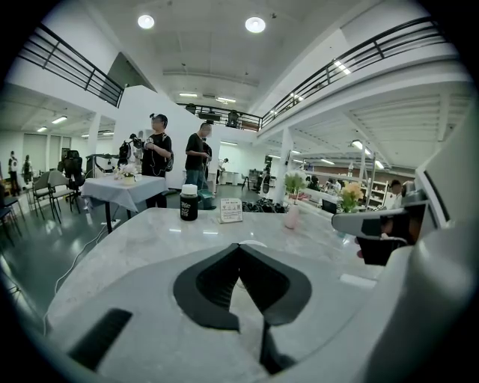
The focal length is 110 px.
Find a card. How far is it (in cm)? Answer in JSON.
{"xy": [230, 209], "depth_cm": 53.6}
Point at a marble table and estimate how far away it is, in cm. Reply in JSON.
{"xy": [142, 224], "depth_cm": 37.1}
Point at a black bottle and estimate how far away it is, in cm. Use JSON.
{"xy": [189, 203], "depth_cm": 46.5}
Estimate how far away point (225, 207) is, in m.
0.525
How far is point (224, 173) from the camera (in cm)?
547.7
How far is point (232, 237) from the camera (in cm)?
41.7
